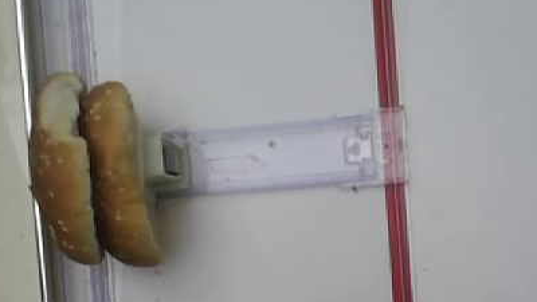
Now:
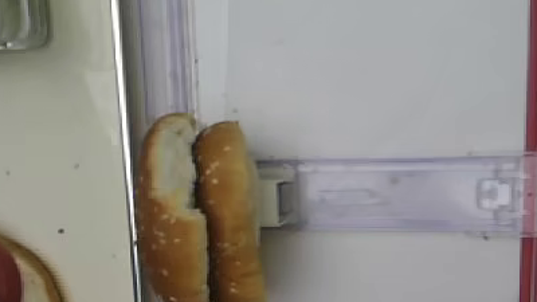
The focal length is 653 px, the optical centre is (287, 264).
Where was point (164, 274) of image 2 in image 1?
[50, 196]
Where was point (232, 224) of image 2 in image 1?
[114, 154]
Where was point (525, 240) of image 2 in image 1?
[388, 187]
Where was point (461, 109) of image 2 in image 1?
[322, 79]
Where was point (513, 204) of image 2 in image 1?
[374, 156]
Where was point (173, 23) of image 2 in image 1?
[72, 25]
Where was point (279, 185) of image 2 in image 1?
[165, 143]
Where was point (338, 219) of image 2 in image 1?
[227, 184]
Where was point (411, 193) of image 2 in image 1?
[288, 155]
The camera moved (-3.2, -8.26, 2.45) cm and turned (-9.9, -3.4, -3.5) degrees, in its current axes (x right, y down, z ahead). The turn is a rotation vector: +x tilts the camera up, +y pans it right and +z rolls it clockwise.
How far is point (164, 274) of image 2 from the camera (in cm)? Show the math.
Match in image 1: (50, 196)
Lens distortion: small
Corrected for the turn = (50, 196) rotated by (9.9, 3.4, 3.5) degrees = (94, 68)
Disparity in y = 68 - 274 = -206 px
Pixels from centre = 68 - 264 = -196 px
Depth = (focal length * move down - pixels from centre * move ahead) / disparity = (653 * (-8.26) - (-196) * 2.45) / (-206) = (-5393.78 - (-480.2)) / (-206) = -4913.58 / (-206) = 23.9 cm
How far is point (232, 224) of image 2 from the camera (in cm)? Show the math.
Match in image 1: (114, 154)
Lens distortion: small
Corrected for the turn = (114, 154) rotated by (9.9, 3.4, 3.5) degrees = (159, 26)
Disparity in y = 26 - 224 = -198 px
Pixels from centre = 26 - 264 = -238 px
Depth = (focal length * move down - pixels from centre * move ahead) / disparity = (653 * (-8.26) - (-238) * 2.45) / (-198) = (-5393.78 - (-583.1)) / (-198) = -4810.68 / (-198) = 24.3 cm
